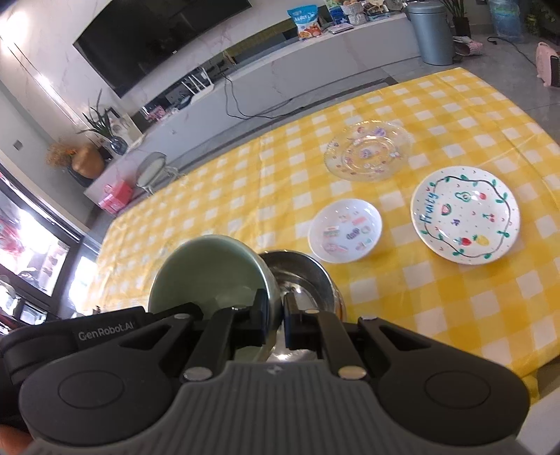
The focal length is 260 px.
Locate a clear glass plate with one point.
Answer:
[368, 151]

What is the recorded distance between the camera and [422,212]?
286 millimetres

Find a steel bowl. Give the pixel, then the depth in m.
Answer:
[301,277], 0.224 m

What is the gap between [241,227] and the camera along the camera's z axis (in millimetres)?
442

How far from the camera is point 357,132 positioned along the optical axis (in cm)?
43.0

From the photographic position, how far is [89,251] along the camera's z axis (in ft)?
7.25

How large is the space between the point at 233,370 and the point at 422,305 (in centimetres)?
24.9

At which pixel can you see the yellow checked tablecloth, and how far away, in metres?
(455, 315), 0.213 metres

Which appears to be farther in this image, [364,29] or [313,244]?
[364,29]

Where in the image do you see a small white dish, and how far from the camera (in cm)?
(345, 231), 33.5 cm

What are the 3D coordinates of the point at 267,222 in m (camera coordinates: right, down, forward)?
(-0.011, -0.022, 0.419)

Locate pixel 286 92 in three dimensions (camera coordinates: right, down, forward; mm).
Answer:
(74, -931, 1531)

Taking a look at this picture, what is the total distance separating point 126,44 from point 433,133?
2.00m

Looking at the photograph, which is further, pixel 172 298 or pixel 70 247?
pixel 70 247

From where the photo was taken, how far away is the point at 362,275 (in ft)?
0.96

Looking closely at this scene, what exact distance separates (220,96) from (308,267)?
167.8 cm

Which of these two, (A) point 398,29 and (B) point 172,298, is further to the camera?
(A) point 398,29

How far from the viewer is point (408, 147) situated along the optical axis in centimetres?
34.9

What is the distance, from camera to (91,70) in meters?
1.40

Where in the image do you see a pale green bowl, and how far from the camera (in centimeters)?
[210,277], 16.8 centimeters

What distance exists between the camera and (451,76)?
40.7 cm

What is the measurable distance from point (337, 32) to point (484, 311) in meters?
1.69
